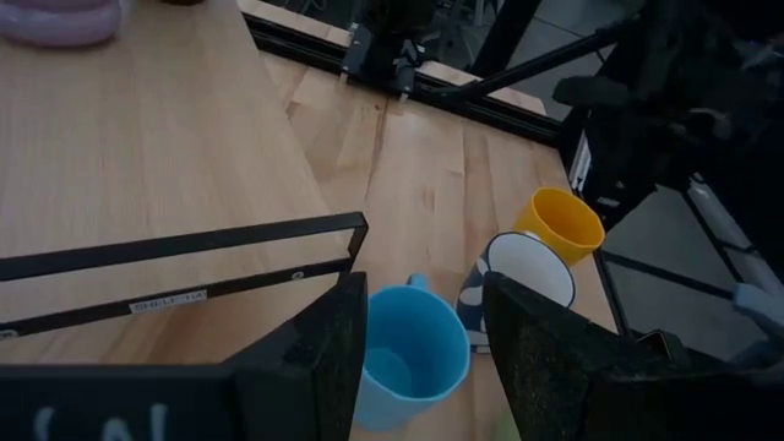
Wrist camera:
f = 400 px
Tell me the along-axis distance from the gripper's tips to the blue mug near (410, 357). 193 mm.
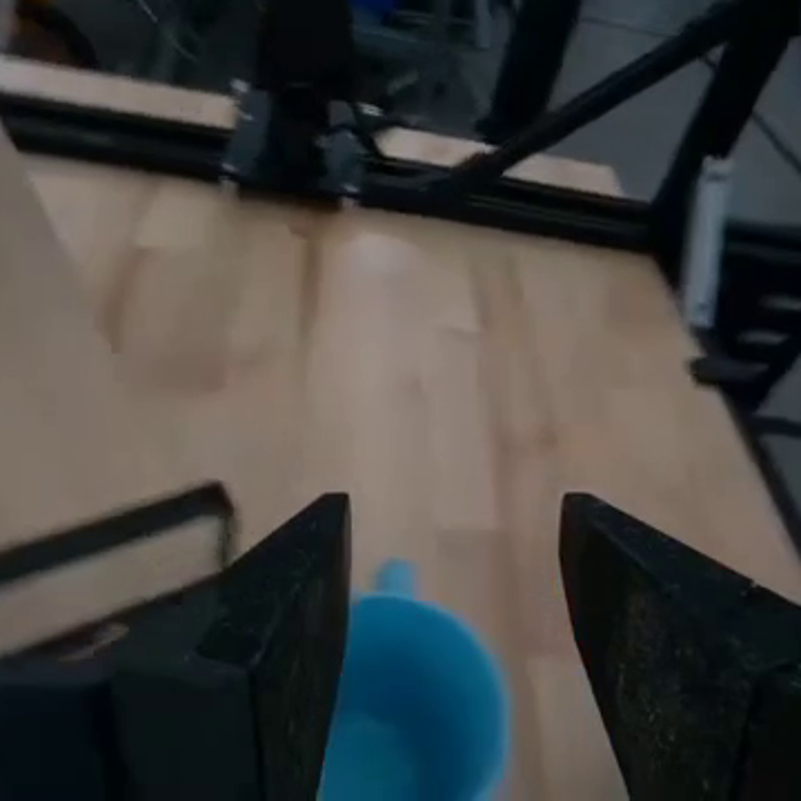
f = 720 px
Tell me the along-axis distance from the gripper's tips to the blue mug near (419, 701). 148 mm.
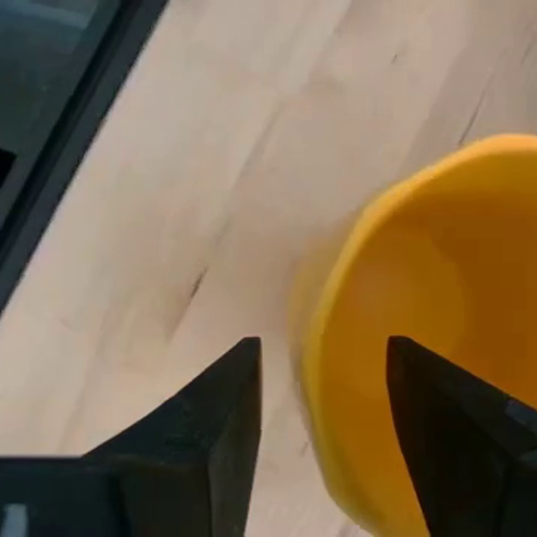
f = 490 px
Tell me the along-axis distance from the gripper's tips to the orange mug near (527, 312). 32 mm.
